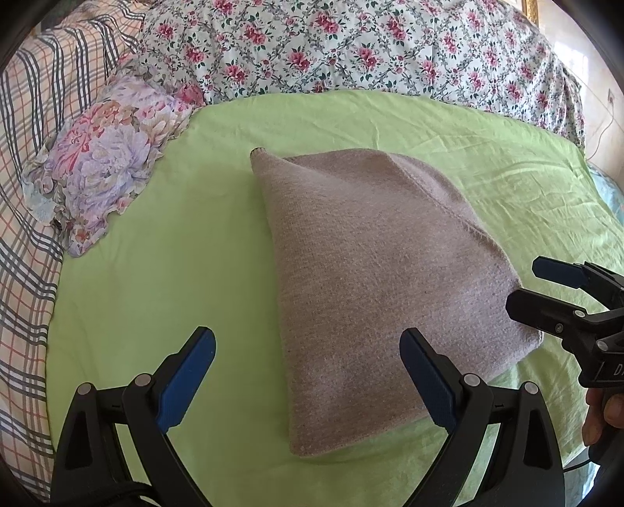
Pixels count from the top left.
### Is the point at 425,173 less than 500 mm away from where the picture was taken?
yep

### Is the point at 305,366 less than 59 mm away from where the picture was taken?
nope

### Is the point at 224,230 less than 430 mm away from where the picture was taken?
yep

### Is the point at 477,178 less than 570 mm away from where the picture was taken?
yep

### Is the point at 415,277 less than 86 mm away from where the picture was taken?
nope

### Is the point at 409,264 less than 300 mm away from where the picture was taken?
yep

